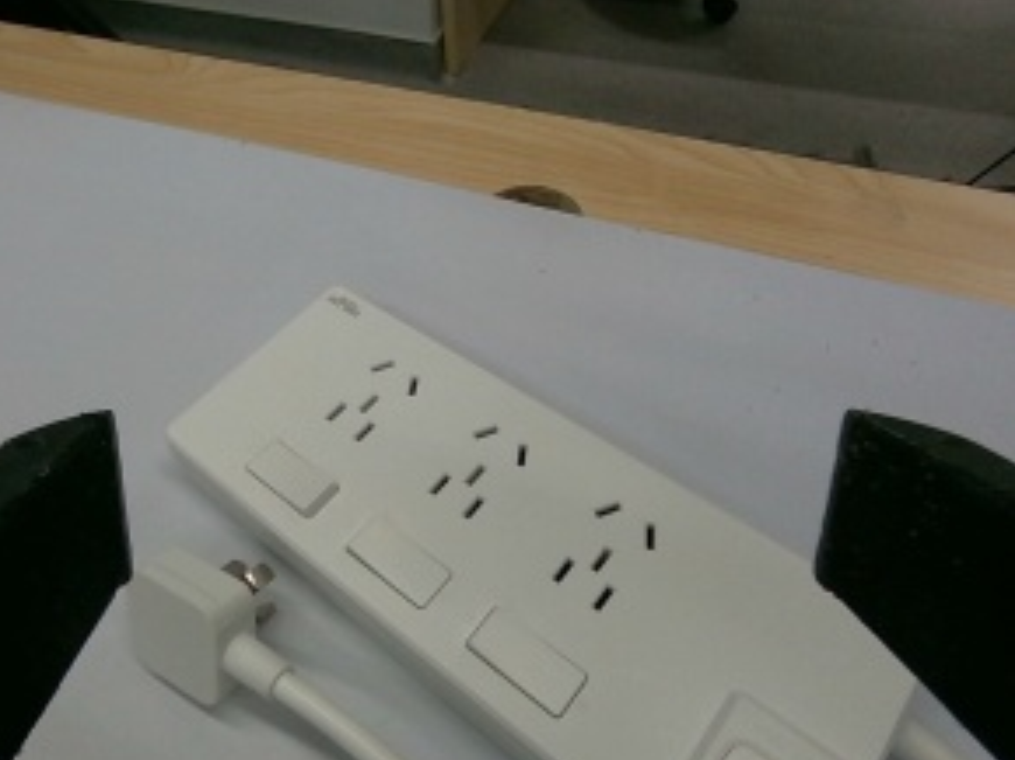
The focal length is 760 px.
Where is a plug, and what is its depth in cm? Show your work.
Pixel: (194, 600)
Edge pixels: (186, 691), (207, 564)
Size in the image = √((207 - 186)² + (691 - 564)²) = 129 px
True size ≈ 3.7 cm
Distance = focal length × true size / size in the image = 760 × 3.7 / 129 = 21.8 cm
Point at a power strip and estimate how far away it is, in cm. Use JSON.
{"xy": [631, 635], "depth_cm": 19.6}
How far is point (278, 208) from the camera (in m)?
0.353
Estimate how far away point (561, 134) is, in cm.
40.0
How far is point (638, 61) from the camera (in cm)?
146.3
